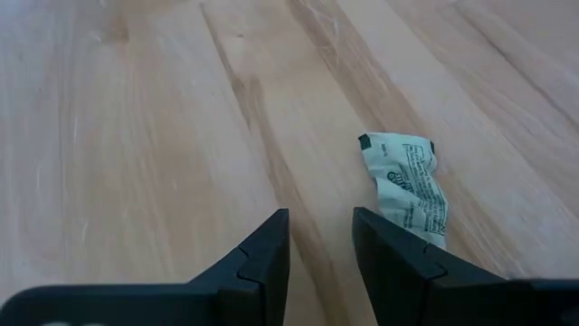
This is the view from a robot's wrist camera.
farther target (the sachet near (x=432, y=230), the surface at (x=100, y=135)):
surface at (x=100, y=135)
farther target (the surface at (x=60, y=200), the surface at (x=132, y=86)):
surface at (x=132, y=86)
farther target (the surface at (x=298, y=48), the surface at (x=415, y=296)):
surface at (x=298, y=48)
range to the surface at (x=317, y=104) (cm):
13
range the sachet near (x=432, y=230) to the surface at (x=531, y=97) (cm):
7
estimated depth of the surface at (x=531, y=97) (cm):
12
est. distance the surface at (x=317, y=104) to the surface at (x=100, y=135) (cm):
10
3D dist the surface at (x=60, y=200) to the surface at (x=132, y=86) (cm):
6
